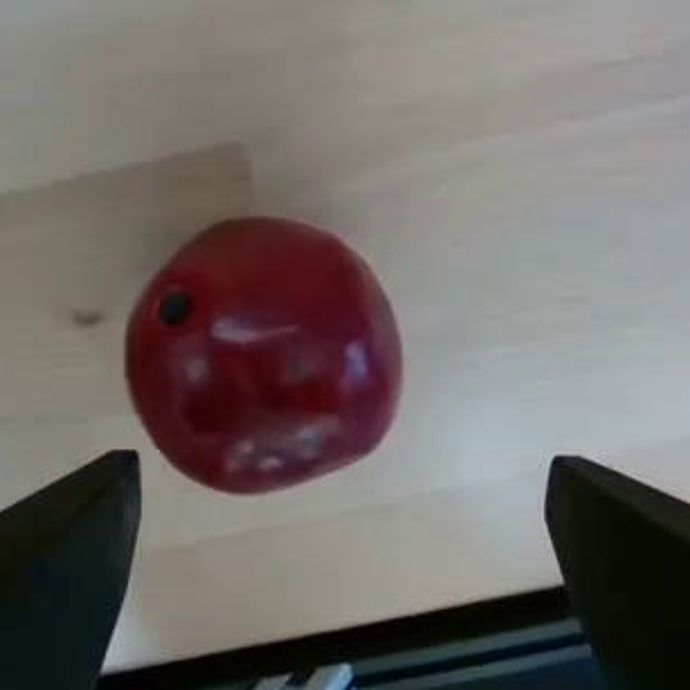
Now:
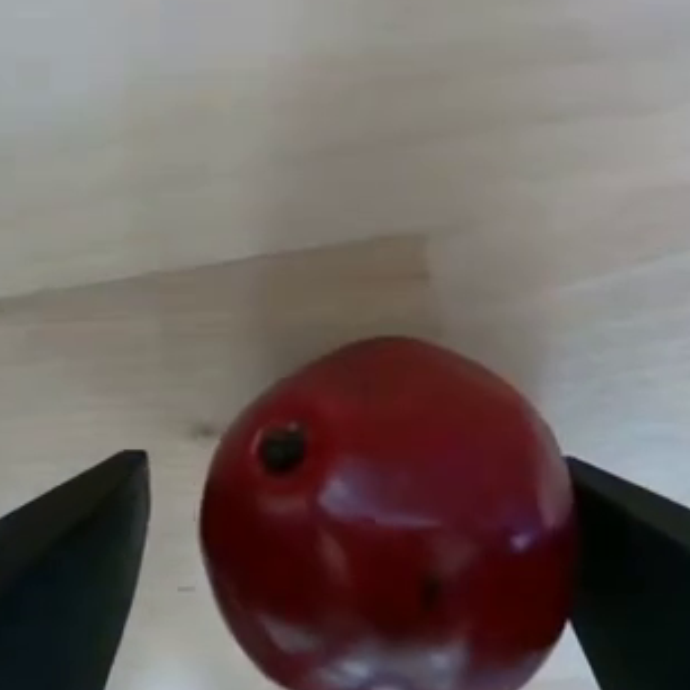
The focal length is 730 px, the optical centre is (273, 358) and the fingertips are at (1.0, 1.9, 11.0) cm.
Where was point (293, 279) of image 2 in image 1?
[141, 186]
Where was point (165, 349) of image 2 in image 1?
[41, 250]
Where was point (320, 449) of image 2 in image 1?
[204, 301]
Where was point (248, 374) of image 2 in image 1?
[114, 265]
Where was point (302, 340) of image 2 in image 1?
[154, 235]
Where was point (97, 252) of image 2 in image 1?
out of view
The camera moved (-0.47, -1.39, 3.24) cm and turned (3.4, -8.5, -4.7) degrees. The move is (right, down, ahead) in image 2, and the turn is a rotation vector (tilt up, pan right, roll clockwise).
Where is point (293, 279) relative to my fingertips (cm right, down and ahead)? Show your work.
Match in image 1: (141, 186)
Lens distortion: small
Without the rotation = (141, 186) rotated by (-3.4, 8.5, 4.7) degrees = (264, 228)
Disparity in y = 228 - 279 = -51 px
Pixels from centre = 228 - 358 = -130 px
Depth = (focal length * move down - pixels from centre * move ahead) / disparity = (730 * (-1.39) - (-130) * 3.24) / (-51) = (-1014.7 - (-421.2)) / (-51) = -593.5 / (-51) = 11.6 cm
Right of the camera = (x - centre x) * depth / focal length = (293 - 273) * 11.6 / 730 = 0.3 cm
Down from the camera = (y - centre y) * depth / focal length = (279 - 358) * 11.6 / 730 = -1.3 cm
Offset = (right, down, depth) - fingertips = (0.3, -1.3, 11.6) - (1.0, 1.9, 11.0) = (-0.7, -3.2, 0.6) cm
Would the fingertips close on that exact spot? no
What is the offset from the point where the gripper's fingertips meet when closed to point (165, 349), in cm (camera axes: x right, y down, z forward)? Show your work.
Match in image 1: (41, 250)
Lens distortion: small
Without the rotation = (41, 250) rotated by (-3.4, 8.5, 4.7) degrees = (164, 283)
Disparity in y = 283 - 349 = -66 px
Pixels from centre = 283 - 358 = -75 px
Depth = (focal length * move down - pixels from centre * move ahead) / disparity = (730 * (-1.39) - (-75) * 3.24) / (-66) = (-1014.7 - (-243)) / (-66) = -771.7 / (-66) = 11.7 cm
Right of the camera = (x - centre x) * depth / focal length = (165 - 273) * 11.7 / 730 = -1.7 cm
Down from the camera = (y - centre y) * depth / focal length = (349 - 358) * 11.7 / 730 = -0.1 cm
Offset = (right, down, depth) - fingertips = (-1.7, -0.1, 11.7) - (1.0, 1.9, 11.0) = (-2.7, -2.0, 0.7) cm
Would the fingertips close on that exact spot? maybe
